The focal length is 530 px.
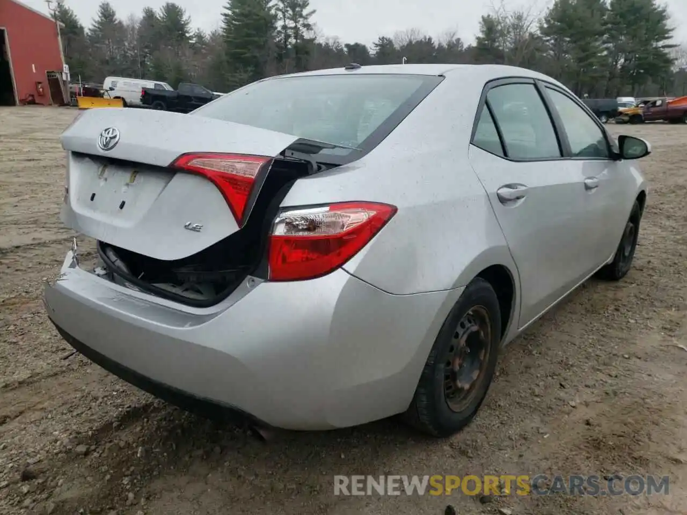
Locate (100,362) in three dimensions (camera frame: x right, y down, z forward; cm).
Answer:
(-93, 40, 202)

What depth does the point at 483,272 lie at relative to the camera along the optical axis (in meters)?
2.25

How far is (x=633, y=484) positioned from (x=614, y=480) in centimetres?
7

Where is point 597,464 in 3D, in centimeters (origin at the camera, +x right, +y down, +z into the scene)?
(106, 86, 220)

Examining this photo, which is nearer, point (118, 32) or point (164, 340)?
point (164, 340)

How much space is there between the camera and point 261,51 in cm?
5419

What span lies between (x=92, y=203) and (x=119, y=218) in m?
0.22

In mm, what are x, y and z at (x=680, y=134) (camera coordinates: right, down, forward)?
(13604, -4954, 21250)

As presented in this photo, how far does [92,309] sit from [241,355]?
0.69 meters

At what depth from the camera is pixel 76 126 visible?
215 cm

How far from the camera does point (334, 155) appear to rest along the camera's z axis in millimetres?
1857

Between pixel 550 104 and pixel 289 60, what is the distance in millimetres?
55773

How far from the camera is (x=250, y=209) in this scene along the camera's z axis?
164 cm

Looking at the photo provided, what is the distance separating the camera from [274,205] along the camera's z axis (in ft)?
5.60

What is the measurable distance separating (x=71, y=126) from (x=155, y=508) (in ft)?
5.13

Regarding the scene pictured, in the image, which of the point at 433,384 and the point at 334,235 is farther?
the point at 433,384

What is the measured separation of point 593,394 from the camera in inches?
108

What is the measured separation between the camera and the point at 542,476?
214 cm

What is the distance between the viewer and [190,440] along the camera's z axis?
2.30 meters

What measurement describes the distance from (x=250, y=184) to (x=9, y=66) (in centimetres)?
4041

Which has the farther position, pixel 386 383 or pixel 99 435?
pixel 99 435

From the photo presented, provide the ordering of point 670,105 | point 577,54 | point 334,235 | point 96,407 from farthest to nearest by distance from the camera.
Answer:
point 577,54, point 670,105, point 96,407, point 334,235

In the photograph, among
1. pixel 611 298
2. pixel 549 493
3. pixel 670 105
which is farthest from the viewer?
pixel 670 105
